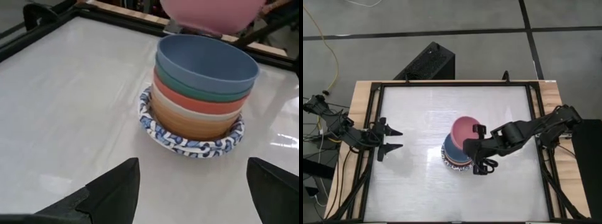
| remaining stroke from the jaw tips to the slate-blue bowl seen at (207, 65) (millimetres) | 293 |
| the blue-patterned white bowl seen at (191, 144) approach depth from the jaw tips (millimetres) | 207 |
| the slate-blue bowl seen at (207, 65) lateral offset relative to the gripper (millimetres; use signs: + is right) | 46 |
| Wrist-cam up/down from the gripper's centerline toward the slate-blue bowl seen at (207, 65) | up |
